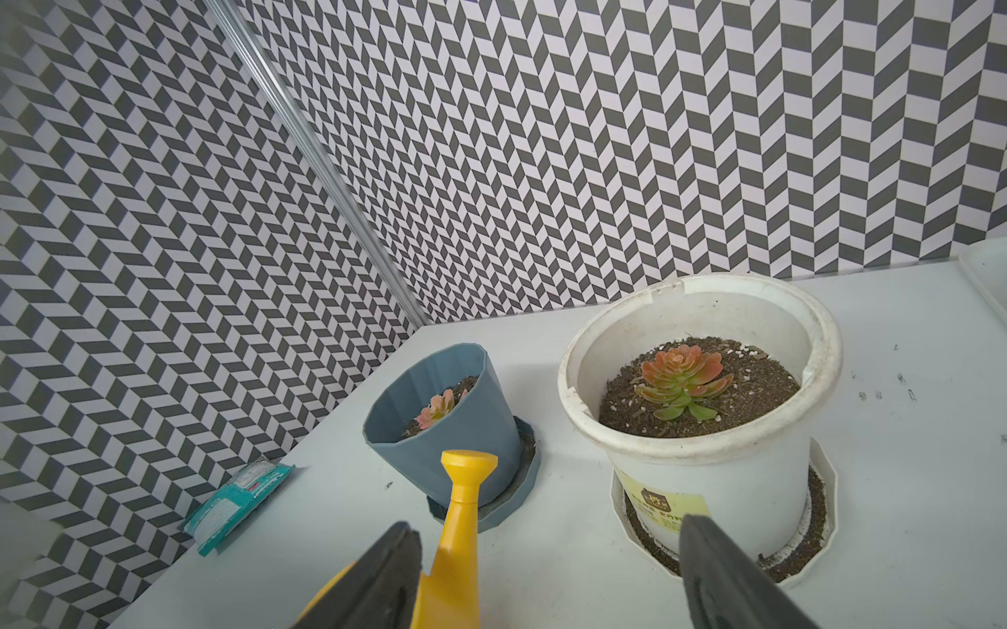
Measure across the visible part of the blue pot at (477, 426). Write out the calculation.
True size ≈ 16.1 cm
Edges: (403, 374), (510, 481)
Size in the image = √((510 − 403)² + (481 − 374)²) = 151 px
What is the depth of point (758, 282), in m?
0.25
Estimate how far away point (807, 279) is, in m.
0.46
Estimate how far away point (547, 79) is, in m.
0.47
